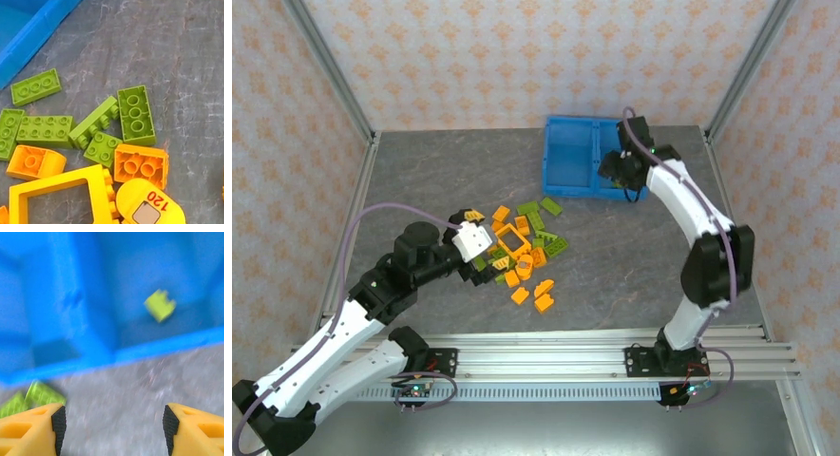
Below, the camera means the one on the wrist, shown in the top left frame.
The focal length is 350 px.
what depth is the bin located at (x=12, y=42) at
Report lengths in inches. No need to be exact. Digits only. 18
